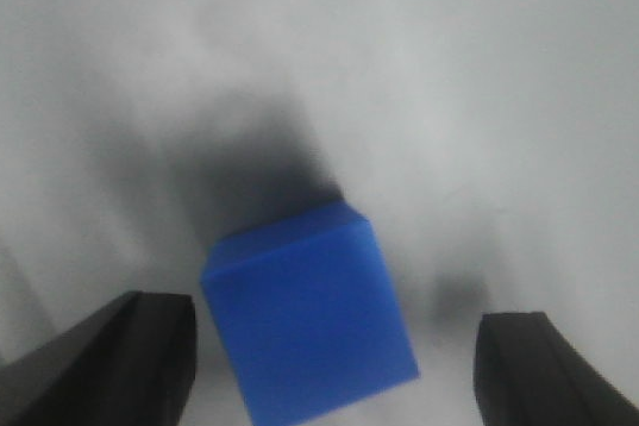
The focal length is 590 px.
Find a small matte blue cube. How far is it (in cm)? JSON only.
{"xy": [298, 287], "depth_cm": 11.9}
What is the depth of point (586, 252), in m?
0.166
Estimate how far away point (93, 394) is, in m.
0.089
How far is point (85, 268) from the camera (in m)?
0.141
